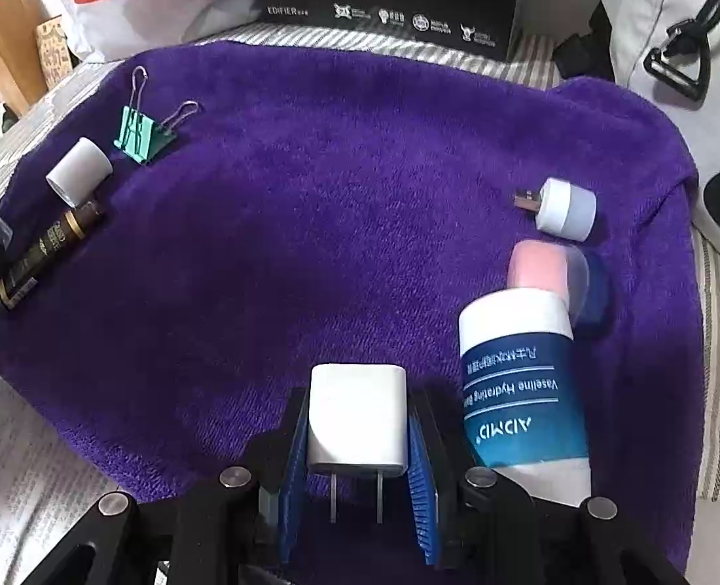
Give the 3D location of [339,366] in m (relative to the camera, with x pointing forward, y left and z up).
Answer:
(0.110, 0.006, -0.021)

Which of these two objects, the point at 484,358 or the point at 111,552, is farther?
the point at 484,358

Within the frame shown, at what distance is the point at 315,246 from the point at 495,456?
107mm

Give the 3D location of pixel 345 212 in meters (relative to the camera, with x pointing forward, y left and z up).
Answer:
(0.170, 0.006, 0.034)

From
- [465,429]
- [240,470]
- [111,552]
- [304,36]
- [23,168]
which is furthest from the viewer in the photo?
[304,36]

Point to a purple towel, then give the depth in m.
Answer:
(317,219), 0.169 m

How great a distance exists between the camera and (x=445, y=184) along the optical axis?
0.175 metres

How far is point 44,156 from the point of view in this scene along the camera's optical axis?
17.5 cm

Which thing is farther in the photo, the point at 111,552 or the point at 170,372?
the point at 170,372

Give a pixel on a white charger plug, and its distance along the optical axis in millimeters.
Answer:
[358,409], 102 millimeters

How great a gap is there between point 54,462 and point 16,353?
60 mm

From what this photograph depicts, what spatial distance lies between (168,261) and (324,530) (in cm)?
12.7

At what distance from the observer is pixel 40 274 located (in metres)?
0.160

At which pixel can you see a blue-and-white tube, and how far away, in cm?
(523, 376), 9.5 cm

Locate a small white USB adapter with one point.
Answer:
(566, 209)

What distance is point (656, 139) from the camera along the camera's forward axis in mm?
138

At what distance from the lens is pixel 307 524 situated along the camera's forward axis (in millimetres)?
107

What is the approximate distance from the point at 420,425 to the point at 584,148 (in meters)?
0.149

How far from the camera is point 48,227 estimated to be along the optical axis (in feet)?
0.596

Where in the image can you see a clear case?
(543, 268)

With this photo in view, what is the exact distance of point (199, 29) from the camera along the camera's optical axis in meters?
0.279

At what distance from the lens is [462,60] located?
24.4 cm
